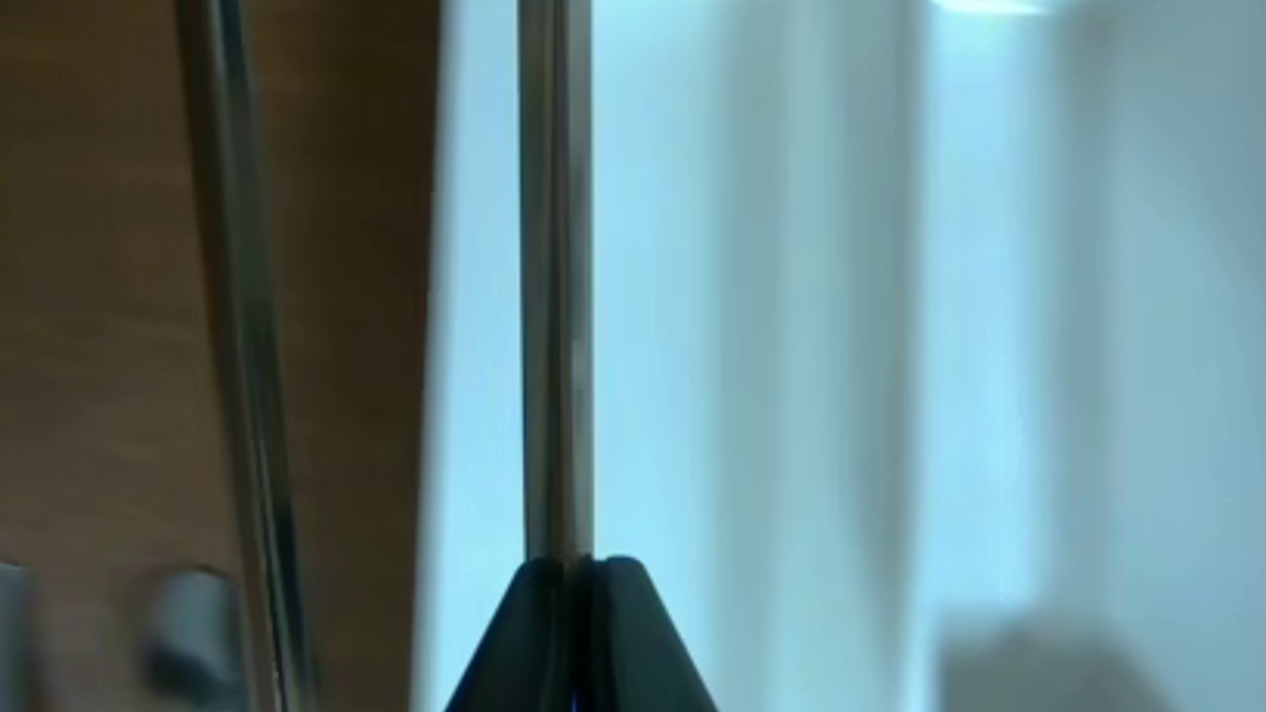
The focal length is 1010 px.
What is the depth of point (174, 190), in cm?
23.2
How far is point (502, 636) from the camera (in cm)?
7.6
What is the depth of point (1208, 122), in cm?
22.2
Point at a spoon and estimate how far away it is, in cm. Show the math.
Pixel: (193, 654)
Endpoints: (151, 696), (243, 686)
Apparent size = sqrt((243 - 151)**2 + (696 - 686)**2) = 93 px
Physical size ~ 2.1 cm
Depth = focal length * physical size / apparent size = 1010 * 2.1 / 93 = 22.8 cm
